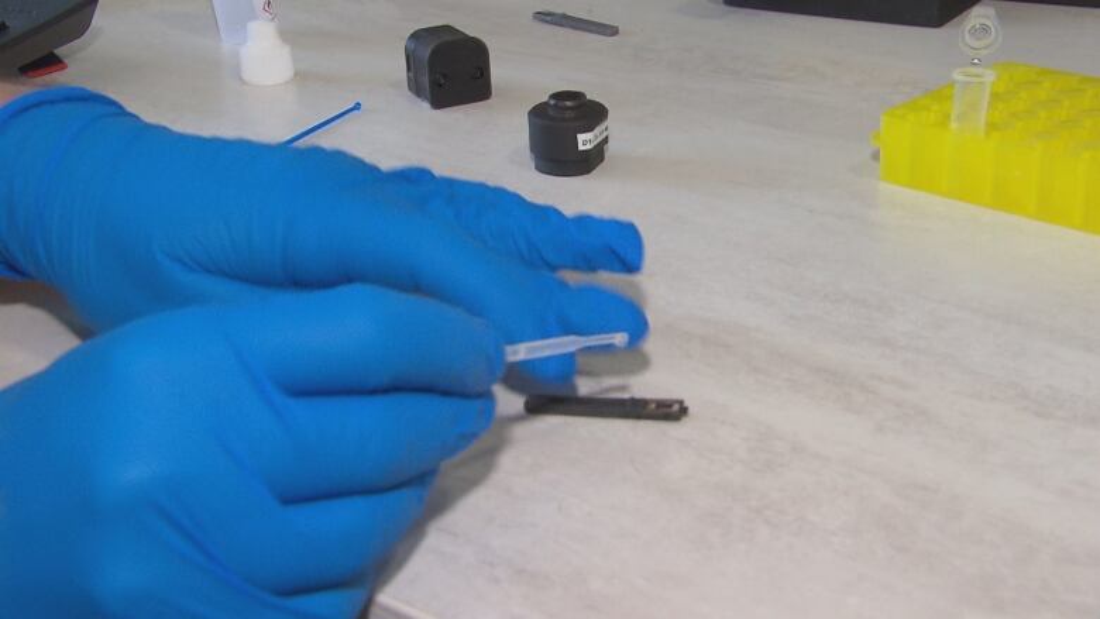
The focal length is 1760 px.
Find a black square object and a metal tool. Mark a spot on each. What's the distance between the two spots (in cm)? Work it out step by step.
Black square object: pixel (447, 66), depth ≈ 75.1 cm
Metal tool: pixel (608, 408), depth ≈ 54.6 cm
Offset across the image ≈ 14.8 cm
Depth offset = 75.1 − 54.6 = 20.5 cm
Straight-line distance = √(offset across the image² + depth offset²) = √(14.8² + 20.5²) = 25.3 cm
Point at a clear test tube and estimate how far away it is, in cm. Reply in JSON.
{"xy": [972, 99], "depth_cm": 64.7}
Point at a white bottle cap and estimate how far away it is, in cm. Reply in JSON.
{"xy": [265, 55], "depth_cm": 79.2}
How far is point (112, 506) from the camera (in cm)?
46.9
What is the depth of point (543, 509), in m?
0.52
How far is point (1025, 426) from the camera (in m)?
0.53
